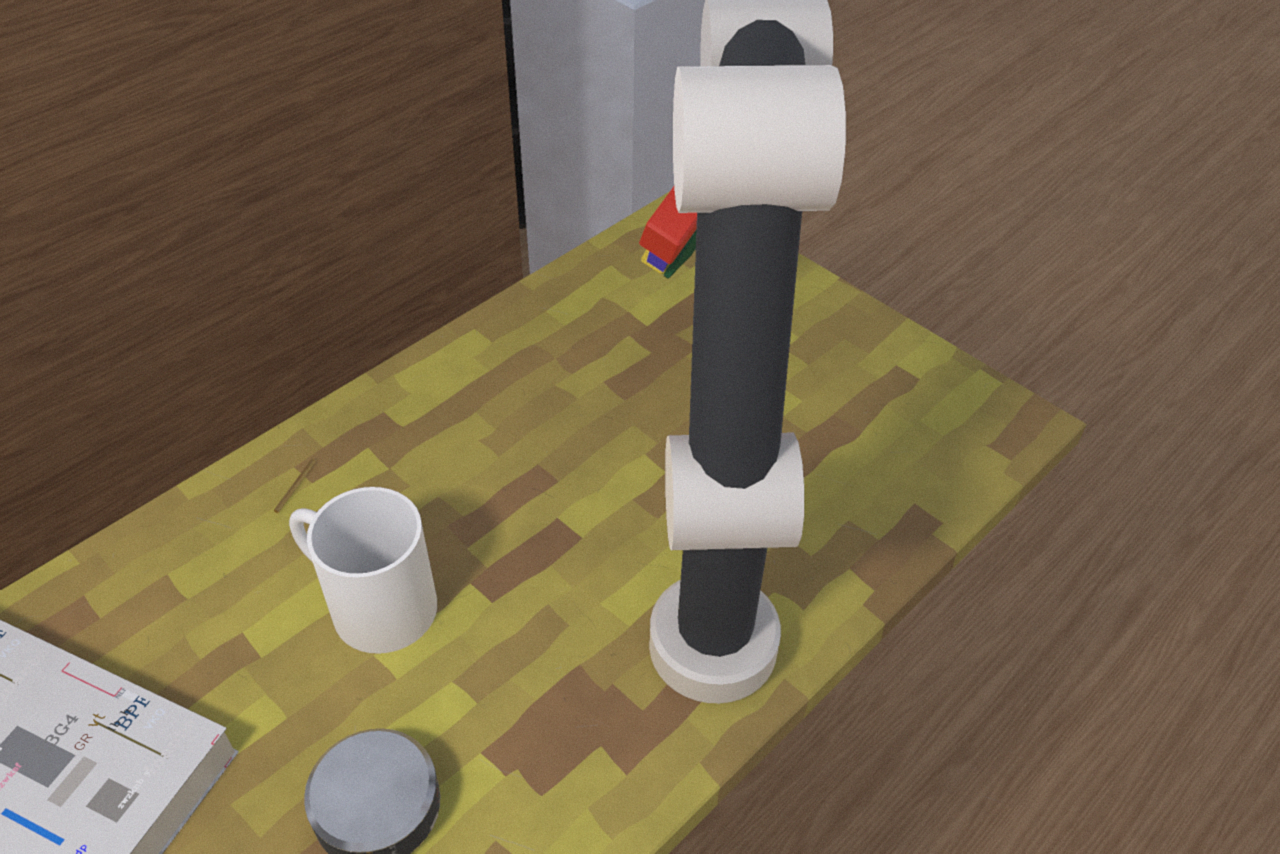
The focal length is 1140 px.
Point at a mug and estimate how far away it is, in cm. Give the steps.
Pixel: (366, 546)
Edges: (344, 493), (401, 648)
Apparent size = √((401 − 344)² + (648 − 493)²) = 165 px
Actual size ≈ 12.3 cm
Distance from the camera = focal length × actual size / apparent size = 1140 × 12.3 / 165 = 85.0 cm
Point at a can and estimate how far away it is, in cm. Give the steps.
Pixel: (373, 794)
Edges: (305, 790), (439, 790)
Apparent size = 439 − 305 = 134 px
Actual size ≈ 8.7 cm
Distance from the camera = focal length × actual size / apparent size = 1140 × 8.7 / 134 = 74.0 cm
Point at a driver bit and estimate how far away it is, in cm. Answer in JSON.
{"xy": [294, 486], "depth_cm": 95.2}
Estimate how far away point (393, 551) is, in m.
0.885
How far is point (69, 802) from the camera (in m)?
0.734
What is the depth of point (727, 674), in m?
0.804
